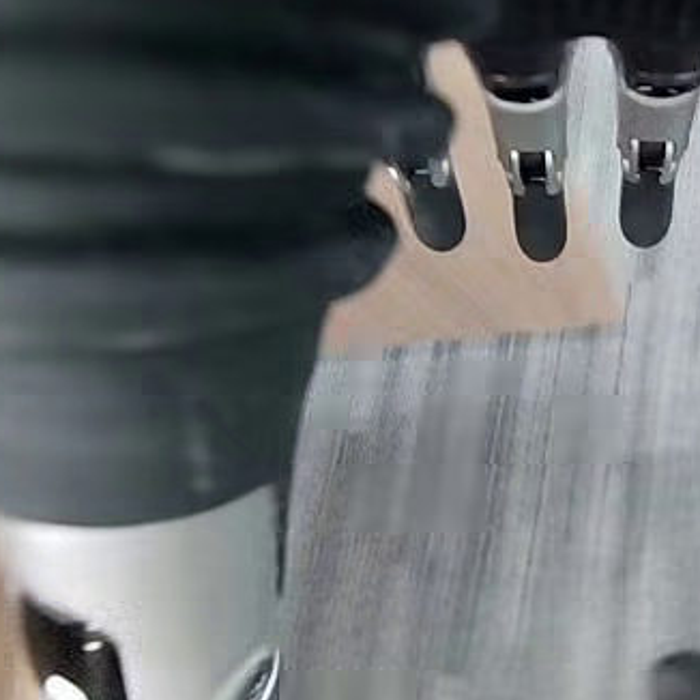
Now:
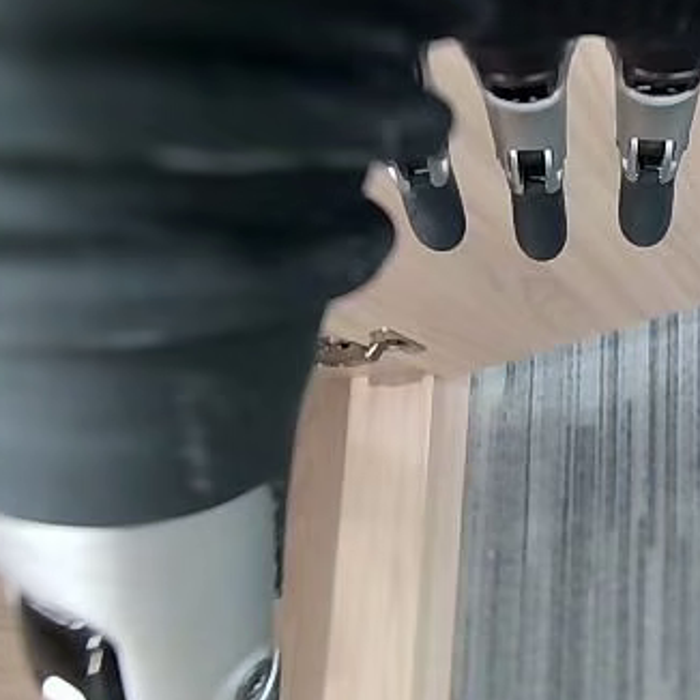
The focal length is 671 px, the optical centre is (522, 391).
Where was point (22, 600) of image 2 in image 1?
on the gripper
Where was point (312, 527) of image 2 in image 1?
hidden
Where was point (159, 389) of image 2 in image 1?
on the gripper
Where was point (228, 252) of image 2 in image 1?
on the gripper
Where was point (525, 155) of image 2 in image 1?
on the gripper
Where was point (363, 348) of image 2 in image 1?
hidden
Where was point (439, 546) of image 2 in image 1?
hidden
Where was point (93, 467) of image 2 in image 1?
on the gripper
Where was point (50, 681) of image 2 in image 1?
on the gripper
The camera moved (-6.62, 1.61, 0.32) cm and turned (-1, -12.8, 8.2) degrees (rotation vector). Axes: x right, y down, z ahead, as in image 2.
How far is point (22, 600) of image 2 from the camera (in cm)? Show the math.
Same point in image 1: it moves with the camera, so can't triangulate
Depth by eye ≈ 6.6 cm
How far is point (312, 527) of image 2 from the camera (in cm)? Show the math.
Same point in image 1: hidden, so can't triangulate
Depth by eye ≈ 57.7 cm
